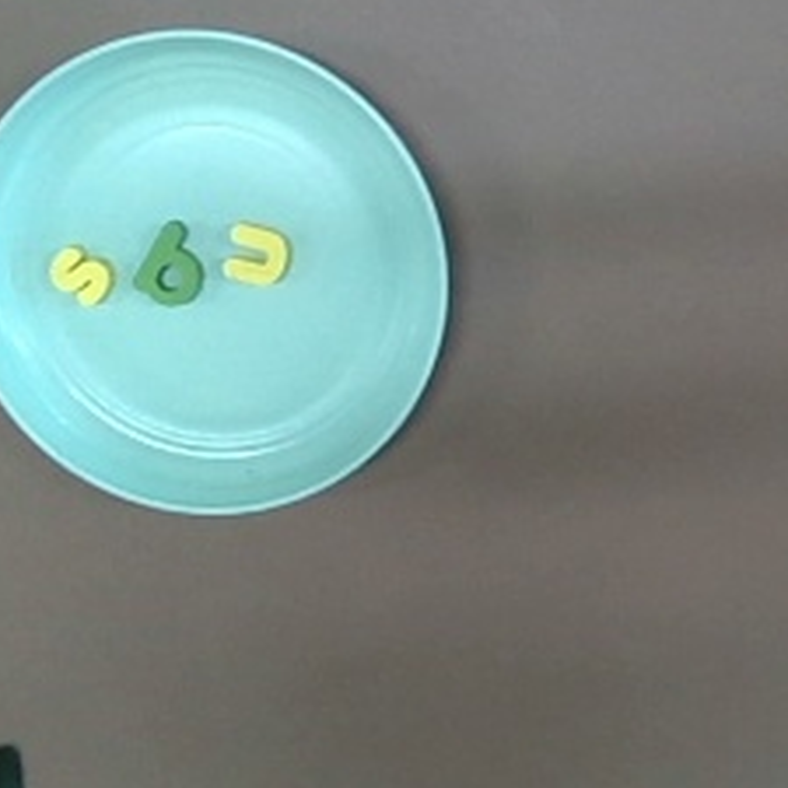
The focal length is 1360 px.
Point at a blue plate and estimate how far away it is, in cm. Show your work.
Pixel: (204, 253)
Edge pixels: (201, 33), (201, 513)
Size in the image = 513 − 33 = 480 px
Actual size ≈ 19.7 cm
Depth = focal length × actual size ÷ size in the image = 1360 × 19.7 ÷ 480 = 55.8 cm
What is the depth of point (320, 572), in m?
0.588
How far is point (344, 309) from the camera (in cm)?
56.5
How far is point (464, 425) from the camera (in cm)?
57.3
